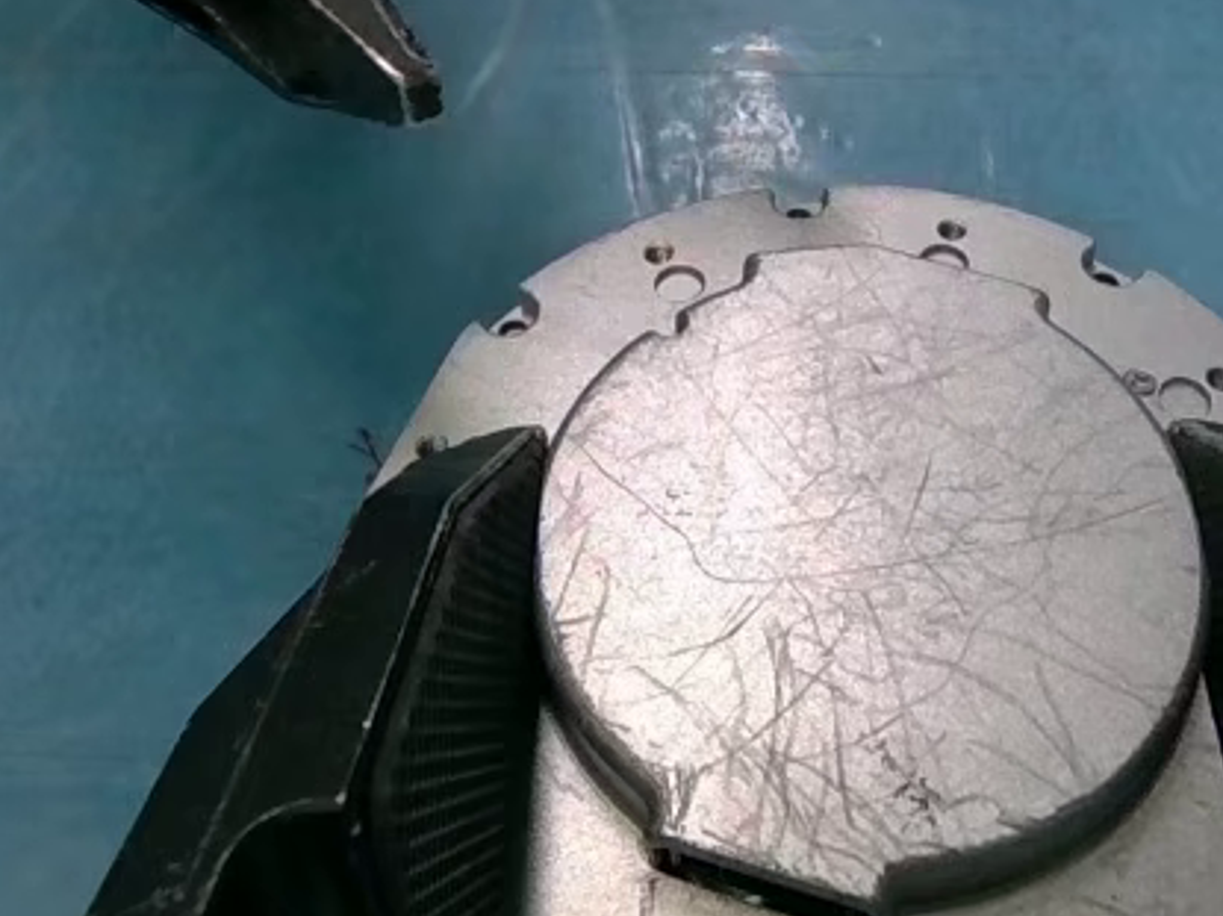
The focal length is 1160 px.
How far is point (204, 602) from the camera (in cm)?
14.4
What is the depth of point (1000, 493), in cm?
9.1
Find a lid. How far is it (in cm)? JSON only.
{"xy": [861, 537], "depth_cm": 8.9}
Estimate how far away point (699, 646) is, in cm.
8.3
